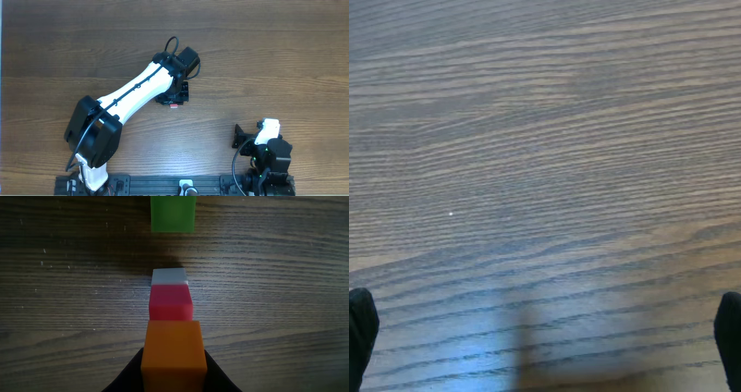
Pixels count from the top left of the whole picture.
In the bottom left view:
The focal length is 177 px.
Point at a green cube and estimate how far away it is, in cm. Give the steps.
Location: (172, 213)
Edge pixels: (151, 214), (194, 214)
Size in pixels = 194 − 151 = 43 px
True size ≈ 2.5 cm
Distance = focal length × true size ÷ size in pixels = 177 × 2.5 ÷ 43 = 10.3 cm
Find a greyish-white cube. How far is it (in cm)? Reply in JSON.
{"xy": [169, 276], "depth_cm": 13.1}
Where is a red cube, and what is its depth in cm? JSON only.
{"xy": [170, 302], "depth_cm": 10.3}
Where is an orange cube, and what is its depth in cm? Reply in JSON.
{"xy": [174, 353], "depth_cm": 7.6}
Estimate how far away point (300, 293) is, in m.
0.162
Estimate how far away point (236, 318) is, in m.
0.173
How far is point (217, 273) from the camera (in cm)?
14.9
